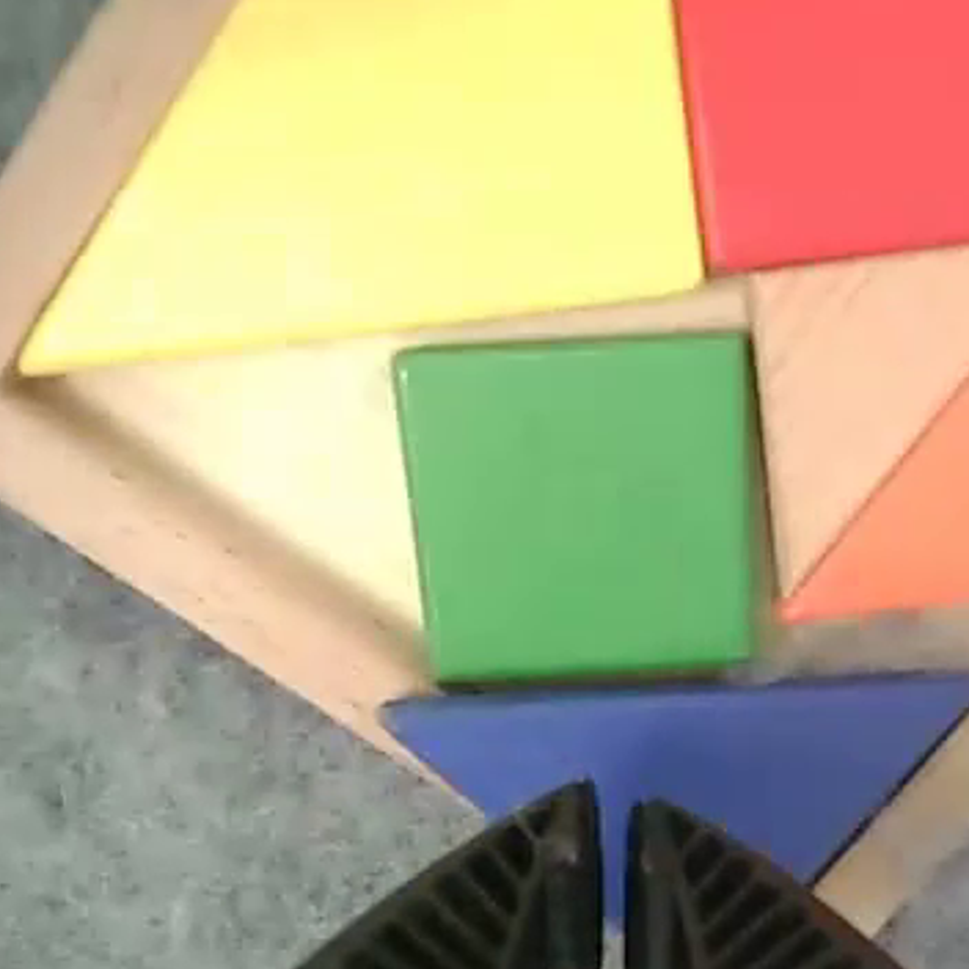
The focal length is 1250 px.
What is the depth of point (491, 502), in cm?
13.0
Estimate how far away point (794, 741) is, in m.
0.138
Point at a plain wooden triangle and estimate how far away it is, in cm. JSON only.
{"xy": [876, 384], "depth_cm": 12.9}
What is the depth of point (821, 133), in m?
0.120
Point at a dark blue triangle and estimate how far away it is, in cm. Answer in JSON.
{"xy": [739, 755], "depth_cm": 13.8}
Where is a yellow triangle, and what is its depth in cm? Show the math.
Position in the image: (408, 163)
Opposite edges: (126, 177), (681, 108)
Apparent span = √((681 - 126)² + (177 - 108)²) = 559 px
Actual span ≈ 5.3 cm
Depth = focal length · actual span / apparent span = 1250 · 5.3 / 559 = 11.9 cm
